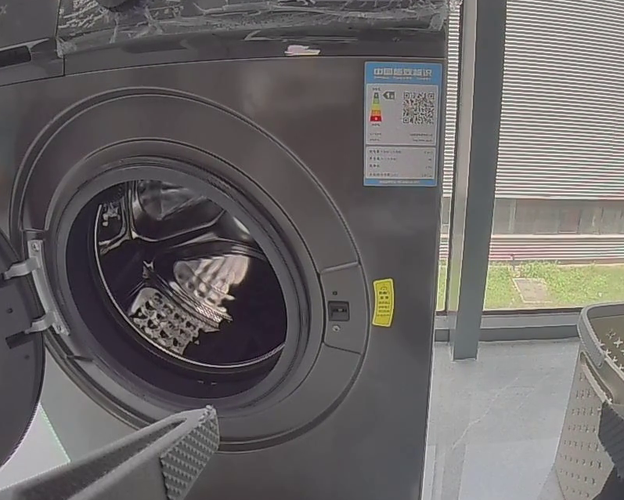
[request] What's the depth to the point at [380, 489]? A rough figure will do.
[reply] approximately 0.53 m
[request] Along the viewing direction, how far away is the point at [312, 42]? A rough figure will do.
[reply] approximately 0.32 m
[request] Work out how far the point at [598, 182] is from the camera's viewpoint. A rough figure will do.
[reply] approximately 0.90 m
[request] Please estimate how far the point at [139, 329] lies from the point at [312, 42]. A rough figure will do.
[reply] approximately 0.47 m
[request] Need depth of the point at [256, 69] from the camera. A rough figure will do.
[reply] approximately 0.34 m
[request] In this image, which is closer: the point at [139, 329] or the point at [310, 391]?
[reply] the point at [310, 391]
